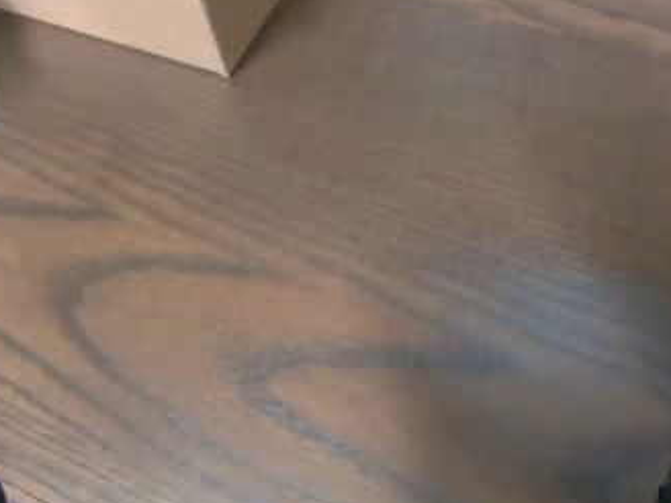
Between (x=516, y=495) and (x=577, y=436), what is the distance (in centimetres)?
3.4

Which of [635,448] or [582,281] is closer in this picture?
[635,448]

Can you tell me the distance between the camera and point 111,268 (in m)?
0.30

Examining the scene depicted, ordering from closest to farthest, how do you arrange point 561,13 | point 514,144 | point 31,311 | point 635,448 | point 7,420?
1. point 635,448
2. point 7,420
3. point 31,311
4. point 514,144
5. point 561,13

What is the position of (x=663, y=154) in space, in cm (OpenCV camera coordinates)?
(15.2, -4.5, 30.9)

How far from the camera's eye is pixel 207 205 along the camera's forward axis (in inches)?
12.40

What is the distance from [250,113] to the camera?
1.110 feet

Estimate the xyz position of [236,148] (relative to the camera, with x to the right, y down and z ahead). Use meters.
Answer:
(-0.049, -0.051, 0.329)

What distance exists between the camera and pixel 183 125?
0.34 meters

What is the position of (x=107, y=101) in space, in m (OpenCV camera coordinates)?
(-0.120, -0.079, 0.349)

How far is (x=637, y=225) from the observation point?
0.29 m

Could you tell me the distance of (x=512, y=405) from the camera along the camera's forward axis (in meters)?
0.26

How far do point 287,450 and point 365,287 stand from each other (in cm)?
7.7

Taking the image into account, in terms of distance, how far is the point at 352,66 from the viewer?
13.66 inches

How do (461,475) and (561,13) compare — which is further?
(561,13)

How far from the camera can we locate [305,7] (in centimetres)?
36.9

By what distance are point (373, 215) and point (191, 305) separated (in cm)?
9.1

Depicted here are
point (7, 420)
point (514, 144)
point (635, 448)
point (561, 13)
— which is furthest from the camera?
point (561, 13)

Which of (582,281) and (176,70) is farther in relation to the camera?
(176,70)

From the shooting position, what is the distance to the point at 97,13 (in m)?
0.35

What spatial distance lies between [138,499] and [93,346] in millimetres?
70

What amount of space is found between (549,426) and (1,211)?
0.886 feet

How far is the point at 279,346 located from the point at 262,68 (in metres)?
0.15
